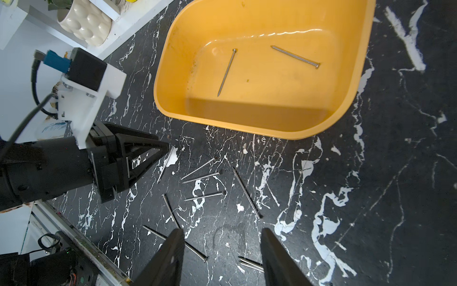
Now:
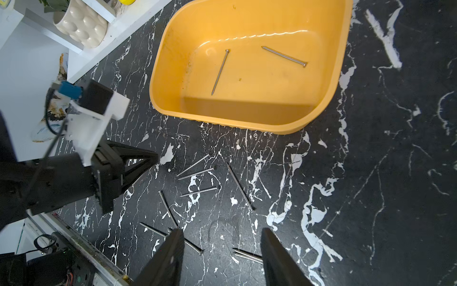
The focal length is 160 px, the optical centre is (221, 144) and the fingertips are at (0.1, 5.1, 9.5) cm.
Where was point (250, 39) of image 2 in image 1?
[258, 38]
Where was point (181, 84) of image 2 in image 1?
[186, 85]
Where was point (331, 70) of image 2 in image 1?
[351, 73]
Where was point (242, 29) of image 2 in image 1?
[250, 28]
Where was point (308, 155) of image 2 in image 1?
[320, 162]
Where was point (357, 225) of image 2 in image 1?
[373, 239]
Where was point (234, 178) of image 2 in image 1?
[240, 184]
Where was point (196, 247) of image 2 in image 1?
[200, 254]
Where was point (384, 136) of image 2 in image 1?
[405, 144]
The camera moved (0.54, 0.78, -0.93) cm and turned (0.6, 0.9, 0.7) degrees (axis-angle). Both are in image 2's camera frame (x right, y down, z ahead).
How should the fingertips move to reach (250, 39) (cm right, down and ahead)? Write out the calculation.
Match in image 1: (258, 38)
Lens distortion: small
With the camera's turn undone = (258, 38) rotated by (-0.6, -0.9, -0.7) degrees = (254, 40)
Shift in x = 254 − 250 = 4 px, too small to triangulate
Depth by eye ≈ 25.7 cm
Right of the camera ≈ 4.6 cm
Down from the camera ≈ -15.7 cm
From the fingertips = (right, down, depth) − fingertips = (4.6, -15.7, 25.7) − (0.1, 5.1, 9.5) = (4.5, -20.8, 16.2) cm
Would the fingertips close on that exact spot? no
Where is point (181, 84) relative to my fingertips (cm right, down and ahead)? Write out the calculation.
Match in image 1: (186, 85)
Lens distortion: small
With the camera's turn undone = (186, 85) rotated by (-0.6, -0.9, -0.7) degrees = (183, 87)
Shift in y = 87 − 84 = 3 px, too small to triangulate
Depth by eye ≈ 29.9 cm
Right of the camera ≈ -7.5 cm
Down from the camera ≈ -10.4 cm
From the fingertips = (right, down, depth) − fingertips = (-7.5, -10.4, 29.9) − (0.1, 5.1, 9.5) = (-7.6, -15.5, 20.4) cm
Would the fingertips close on that exact spot? no
